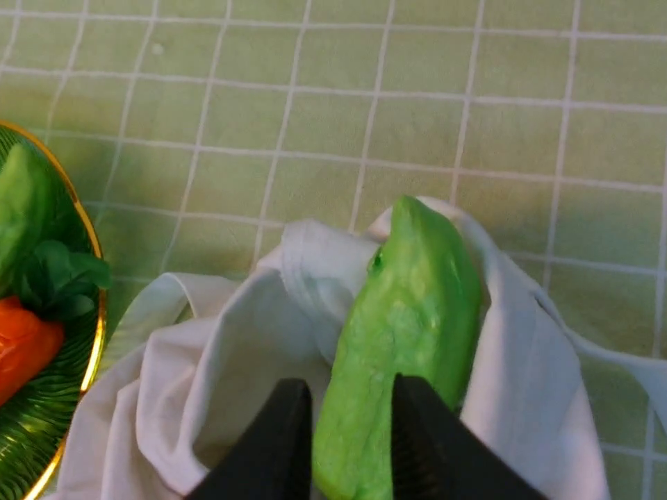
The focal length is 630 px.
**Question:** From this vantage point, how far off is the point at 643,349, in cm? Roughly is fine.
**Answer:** 31cm

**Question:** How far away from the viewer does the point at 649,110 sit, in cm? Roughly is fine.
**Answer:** 34cm

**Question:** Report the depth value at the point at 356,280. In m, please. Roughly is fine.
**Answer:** 0.25m

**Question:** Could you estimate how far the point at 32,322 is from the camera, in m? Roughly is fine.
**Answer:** 0.29m

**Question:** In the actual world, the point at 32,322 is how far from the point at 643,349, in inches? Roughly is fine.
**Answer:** 11in

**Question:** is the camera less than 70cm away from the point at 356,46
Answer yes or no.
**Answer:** Yes

